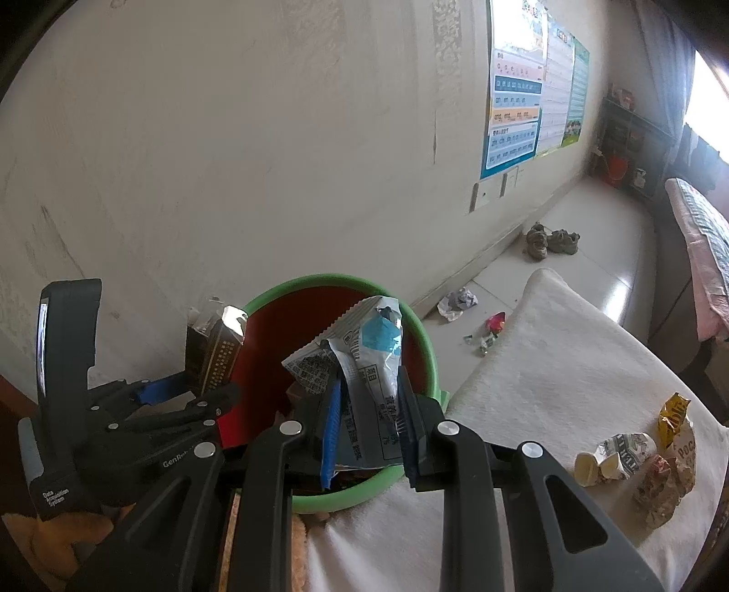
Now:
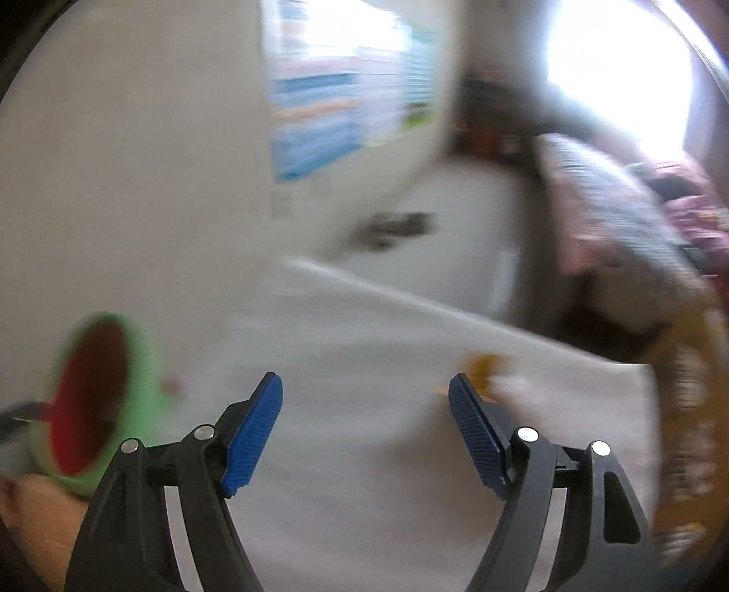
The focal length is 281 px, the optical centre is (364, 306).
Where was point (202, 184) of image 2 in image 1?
[423, 158]
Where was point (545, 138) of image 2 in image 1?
[678, 183]
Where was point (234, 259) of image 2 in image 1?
[425, 240]
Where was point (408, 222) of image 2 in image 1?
[562, 240]
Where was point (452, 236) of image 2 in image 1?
[590, 263]
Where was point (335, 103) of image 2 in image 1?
[525, 110]
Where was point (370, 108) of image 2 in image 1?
[545, 120]
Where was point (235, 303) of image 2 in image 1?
[410, 283]
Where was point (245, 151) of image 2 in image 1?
[461, 137]
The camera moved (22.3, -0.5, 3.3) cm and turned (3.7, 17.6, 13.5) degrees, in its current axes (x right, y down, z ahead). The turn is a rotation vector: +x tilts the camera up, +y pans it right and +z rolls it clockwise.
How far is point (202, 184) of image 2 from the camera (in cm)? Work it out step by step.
Match in image 1: (423, 158)
Lens distortion: too large to triangulate
Depth by eye ~ 45.3 cm
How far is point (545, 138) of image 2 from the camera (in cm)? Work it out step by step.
Match in image 1: (678, 183)
Lens distortion: too large to triangulate
Depth by eye ~ 129.0 cm
